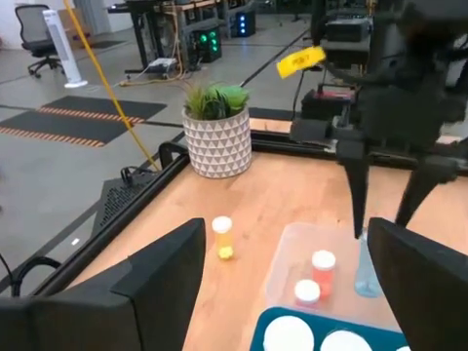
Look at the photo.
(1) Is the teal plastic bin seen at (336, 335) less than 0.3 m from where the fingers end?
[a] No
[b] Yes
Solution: b
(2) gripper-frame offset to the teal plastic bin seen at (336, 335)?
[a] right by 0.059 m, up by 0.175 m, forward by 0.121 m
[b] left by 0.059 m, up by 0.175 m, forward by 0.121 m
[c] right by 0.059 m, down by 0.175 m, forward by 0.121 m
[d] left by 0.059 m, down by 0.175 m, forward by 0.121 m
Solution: c
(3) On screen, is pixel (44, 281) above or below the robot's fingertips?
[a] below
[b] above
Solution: a
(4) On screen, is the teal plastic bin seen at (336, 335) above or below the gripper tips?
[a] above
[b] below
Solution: b
